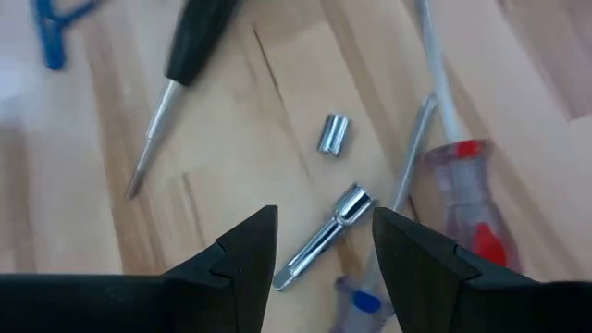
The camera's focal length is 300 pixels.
### whats the distance gripper tips -> the screwdriver seen at (196,26)
~149 mm.

